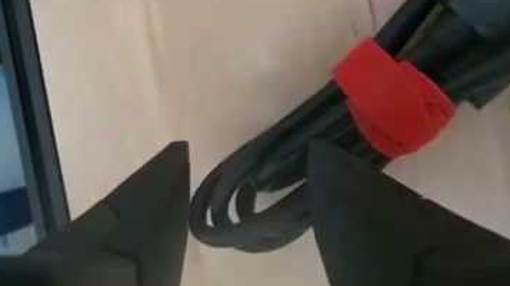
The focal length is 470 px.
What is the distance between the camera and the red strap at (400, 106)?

I'd say 10.6 cm.

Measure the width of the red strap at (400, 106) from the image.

Around 2.6 cm, I'd say.

